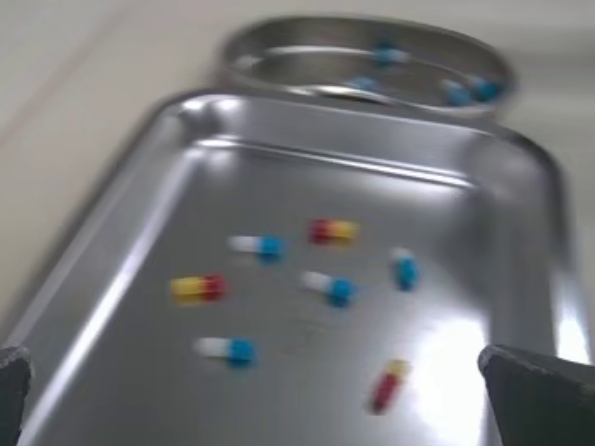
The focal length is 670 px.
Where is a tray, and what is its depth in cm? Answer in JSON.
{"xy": [316, 54], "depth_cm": 44.6}
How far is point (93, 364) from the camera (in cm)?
26.4
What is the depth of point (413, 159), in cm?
35.5
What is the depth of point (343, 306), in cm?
28.6
